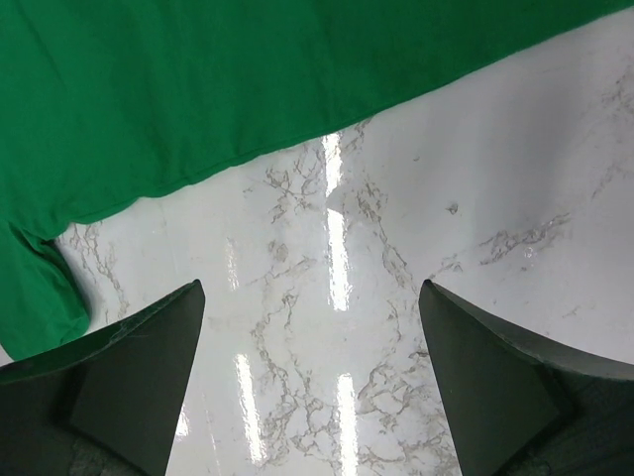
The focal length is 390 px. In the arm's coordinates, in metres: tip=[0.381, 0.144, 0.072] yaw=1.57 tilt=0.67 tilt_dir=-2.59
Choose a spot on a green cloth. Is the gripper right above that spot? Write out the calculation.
Green cloth: at (133, 98)
Going straight down, the gripper lands at: (355, 246)
Offset right in the image ≈ -0.130 m
Offset up in the image ≈ 0.076 m
Image right, in the arm's axes = (cos(yaw), sin(yaw)) = (cos(1.57), sin(1.57)) = (0.001, 1.000)
Image up, in the arm's axes = (-sin(yaw), cos(yaw)) = (-1.000, 0.001)
Move = offset right × image right + offset up × image up = -0.130 × (0.001, 1.000) + 0.076 × (-1.000, 0.001) = (-0.076, -0.130) m
Target = tip + move = (0.381, 0.144) + (-0.076, -0.130) = (0.305, 0.014) m
Length of the move = √((-0.076)² + (-0.130)²) = 0.151 m
Lined up (within 0.02 m)? 0.151 ≥ 0.02, so no
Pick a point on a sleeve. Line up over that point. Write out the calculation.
Sleeve: at (45, 314)
Going straight down, the gripper lands at: (355, 246)
Offset right in the image ≈ -0.277 m
Offset up in the image ≈ -0.097 m
Image right, in the arm's axes = (cos(yaw), sin(yaw)) = (cos(1.57), sin(1.57)) = (0.001, 1.000)
Image up, in the arm's axes = (-sin(yaw), cos(yaw)) = (-1.000, 0.001)
Move = offset right × image right + offset up × image up = -0.277 × (0.001, 1.000) + (-0.097) × (-1.000, 0.001) = (0.097, -0.277) m
Target = tip + move = (0.381, 0.144) + (0.097, -0.277) = (0.478, -0.133) m
Length of the move = √(0.097² + (-0.277)²) = 0.293 m
Lined up already (within 0.02 m)? 0.293 ≥ 0.02, so no
